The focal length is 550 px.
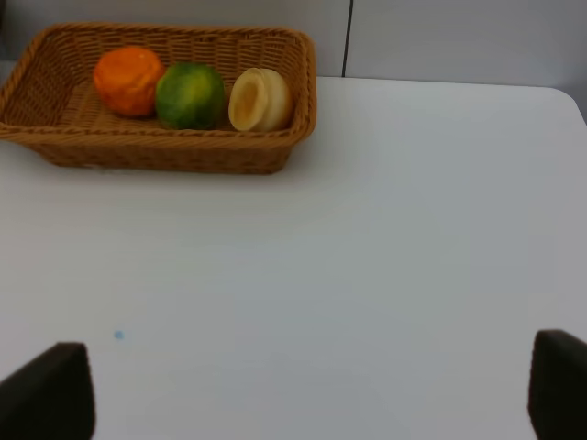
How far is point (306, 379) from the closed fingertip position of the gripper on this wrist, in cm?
29.5

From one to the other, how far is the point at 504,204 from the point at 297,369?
263mm

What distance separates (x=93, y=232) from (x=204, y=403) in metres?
0.195

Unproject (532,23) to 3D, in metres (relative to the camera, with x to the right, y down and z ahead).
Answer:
(0.254, -0.212, 0.591)

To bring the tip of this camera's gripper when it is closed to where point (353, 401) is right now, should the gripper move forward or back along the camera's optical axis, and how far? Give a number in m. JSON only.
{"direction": "forward", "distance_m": 0.272}

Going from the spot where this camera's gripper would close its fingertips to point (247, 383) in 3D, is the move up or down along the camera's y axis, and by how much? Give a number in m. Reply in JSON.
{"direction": "down", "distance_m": 0.084}

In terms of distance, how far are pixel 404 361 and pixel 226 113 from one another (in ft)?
1.055

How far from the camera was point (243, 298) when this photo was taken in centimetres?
44.9

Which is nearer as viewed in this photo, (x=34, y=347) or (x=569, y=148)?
(x=34, y=347)

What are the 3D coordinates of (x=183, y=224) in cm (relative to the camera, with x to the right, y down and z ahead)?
(-9.9, 0.0, 50.2)

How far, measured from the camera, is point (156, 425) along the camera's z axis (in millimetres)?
378

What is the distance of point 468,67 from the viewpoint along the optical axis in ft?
2.097

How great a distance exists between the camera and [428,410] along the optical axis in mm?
389

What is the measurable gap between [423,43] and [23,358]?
50.0cm

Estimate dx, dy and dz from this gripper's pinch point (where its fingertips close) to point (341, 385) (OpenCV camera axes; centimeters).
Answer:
(3.1, 8.6, 28.0)

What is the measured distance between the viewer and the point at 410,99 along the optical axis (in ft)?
2.095

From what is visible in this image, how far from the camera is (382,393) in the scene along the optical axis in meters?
0.397

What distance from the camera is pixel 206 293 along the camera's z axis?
0.451 metres

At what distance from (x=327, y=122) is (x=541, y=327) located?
301 mm

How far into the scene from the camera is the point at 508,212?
521 mm

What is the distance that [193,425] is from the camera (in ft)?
1.241

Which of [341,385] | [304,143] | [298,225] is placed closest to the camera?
[341,385]

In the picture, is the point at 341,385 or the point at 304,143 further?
the point at 304,143

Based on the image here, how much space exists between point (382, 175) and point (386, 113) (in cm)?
10.3

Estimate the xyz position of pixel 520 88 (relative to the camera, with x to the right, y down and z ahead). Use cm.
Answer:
(26.8, -15.9, 65.7)

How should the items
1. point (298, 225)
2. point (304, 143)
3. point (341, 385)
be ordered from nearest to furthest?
1. point (341, 385)
2. point (298, 225)
3. point (304, 143)

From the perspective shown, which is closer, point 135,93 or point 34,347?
point 34,347
